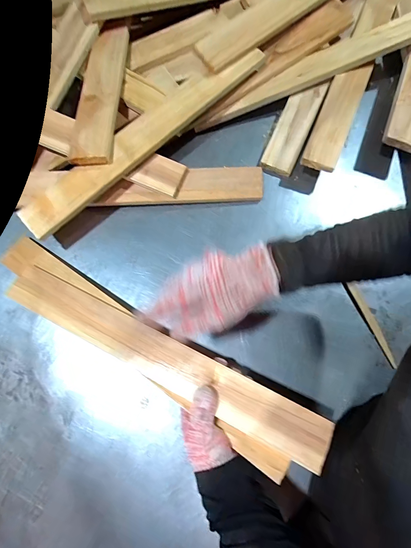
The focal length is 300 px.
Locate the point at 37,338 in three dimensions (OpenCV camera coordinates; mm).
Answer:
(-271, 103, 481)

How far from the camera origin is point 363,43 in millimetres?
567

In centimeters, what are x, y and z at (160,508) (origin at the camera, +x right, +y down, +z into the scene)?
(-6.3, 33.0, 42.0)

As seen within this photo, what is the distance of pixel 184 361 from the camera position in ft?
1.302

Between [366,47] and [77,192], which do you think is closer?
[77,192]

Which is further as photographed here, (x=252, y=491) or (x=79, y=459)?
(x=79, y=459)

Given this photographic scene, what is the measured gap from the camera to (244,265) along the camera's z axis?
328 millimetres

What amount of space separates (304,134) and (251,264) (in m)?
0.384

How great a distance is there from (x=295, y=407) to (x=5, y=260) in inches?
19.59

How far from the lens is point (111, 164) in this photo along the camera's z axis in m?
0.475

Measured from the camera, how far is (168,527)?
0.413 meters

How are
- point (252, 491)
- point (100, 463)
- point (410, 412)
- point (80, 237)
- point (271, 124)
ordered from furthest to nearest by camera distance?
point (271, 124) → point (80, 237) → point (100, 463) → point (252, 491) → point (410, 412)

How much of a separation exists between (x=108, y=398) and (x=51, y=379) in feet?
0.309

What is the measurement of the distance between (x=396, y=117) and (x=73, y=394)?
0.729 m

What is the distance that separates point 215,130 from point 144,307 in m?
0.376

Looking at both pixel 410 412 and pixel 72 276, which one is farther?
pixel 72 276

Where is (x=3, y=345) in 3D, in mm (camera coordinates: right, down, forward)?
(-322, 113, 477)

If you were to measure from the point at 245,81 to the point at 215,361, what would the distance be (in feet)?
1.667

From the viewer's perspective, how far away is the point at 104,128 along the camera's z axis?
0.485 metres

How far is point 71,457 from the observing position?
0.440 meters

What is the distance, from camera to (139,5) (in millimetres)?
559

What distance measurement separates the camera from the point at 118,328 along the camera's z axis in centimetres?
42.2

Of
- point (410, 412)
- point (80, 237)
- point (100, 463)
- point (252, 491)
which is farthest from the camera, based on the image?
point (80, 237)
